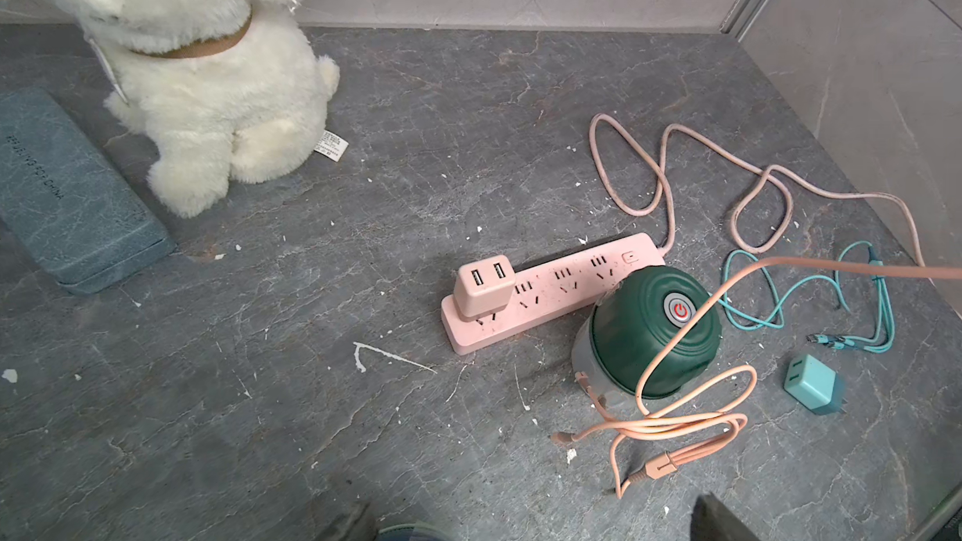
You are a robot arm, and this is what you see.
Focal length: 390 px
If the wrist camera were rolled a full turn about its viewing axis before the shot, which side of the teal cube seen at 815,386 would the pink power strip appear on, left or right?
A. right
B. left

B.

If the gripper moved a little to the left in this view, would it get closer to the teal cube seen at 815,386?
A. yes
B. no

B.

